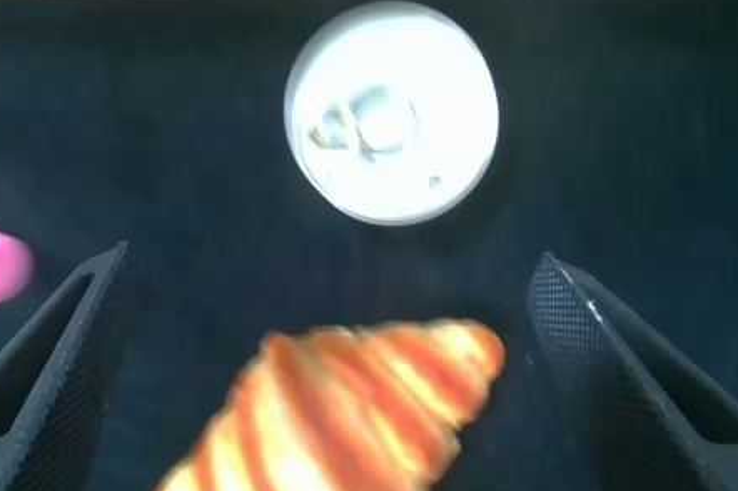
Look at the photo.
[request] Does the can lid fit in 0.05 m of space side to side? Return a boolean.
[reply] False
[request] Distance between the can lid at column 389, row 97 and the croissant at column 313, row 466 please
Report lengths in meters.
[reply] 0.122 m
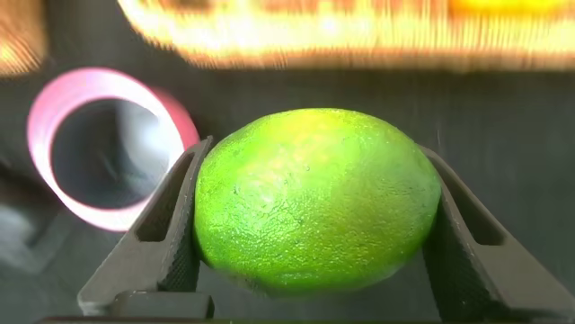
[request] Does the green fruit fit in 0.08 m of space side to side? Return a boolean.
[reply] True
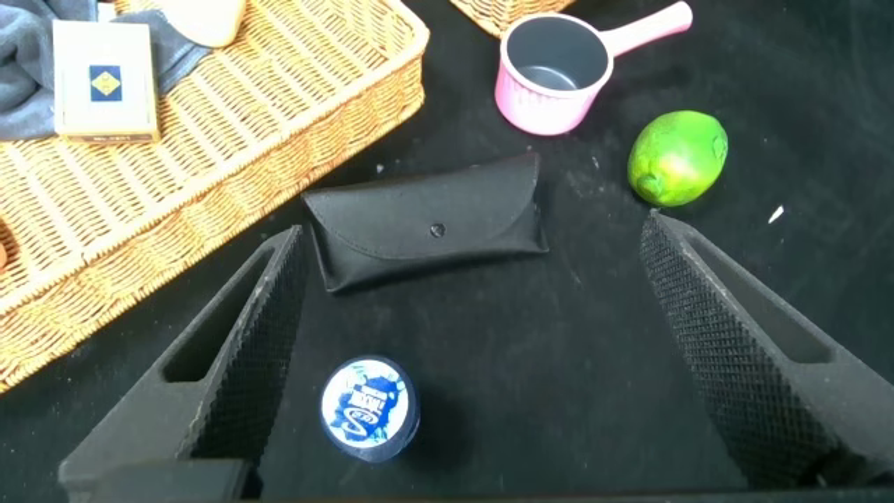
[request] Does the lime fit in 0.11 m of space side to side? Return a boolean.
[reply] True
